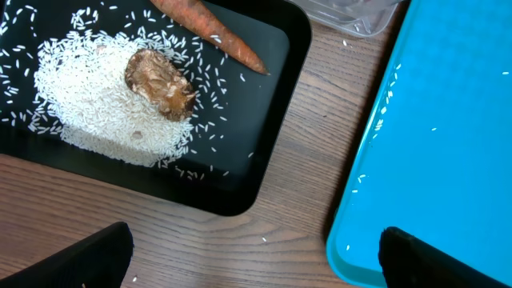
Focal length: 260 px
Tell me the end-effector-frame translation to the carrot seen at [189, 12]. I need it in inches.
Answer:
2.2 inches to the left, 3.0 inches up, 6.7 inches forward
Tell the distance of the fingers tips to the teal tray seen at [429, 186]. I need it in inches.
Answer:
10.5 inches
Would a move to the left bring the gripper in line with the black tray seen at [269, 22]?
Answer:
no
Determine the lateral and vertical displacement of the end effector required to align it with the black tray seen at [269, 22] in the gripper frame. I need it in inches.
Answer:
0.5 inches to the right, 2.7 inches up
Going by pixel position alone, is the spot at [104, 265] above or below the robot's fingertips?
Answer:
below
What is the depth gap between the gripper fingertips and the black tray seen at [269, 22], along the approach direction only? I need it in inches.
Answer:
7.6 inches
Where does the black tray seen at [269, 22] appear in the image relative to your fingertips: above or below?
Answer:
above
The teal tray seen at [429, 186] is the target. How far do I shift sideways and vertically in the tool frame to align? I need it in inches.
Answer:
7.5 inches to the right, 3.7 inches down
